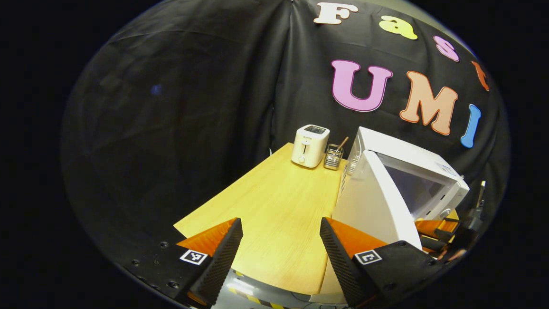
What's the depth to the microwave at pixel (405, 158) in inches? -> 10.1 in, roughly.
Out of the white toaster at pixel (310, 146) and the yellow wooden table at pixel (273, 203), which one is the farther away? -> The white toaster sits farther back.
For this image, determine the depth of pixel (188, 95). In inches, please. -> About 16.2 in.
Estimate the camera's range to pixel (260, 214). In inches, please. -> Estimated at 14.8 in.
